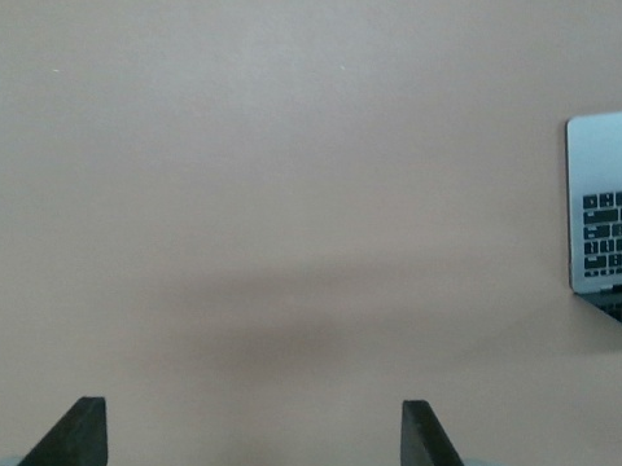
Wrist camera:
Of the two, the point at 119,149 and the point at 578,458, the farther is the point at 578,458.
The camera sees the point at 305,78 at a depth of 22 inches.
The point at 310,374 has a depth from the camera of 25 inches.
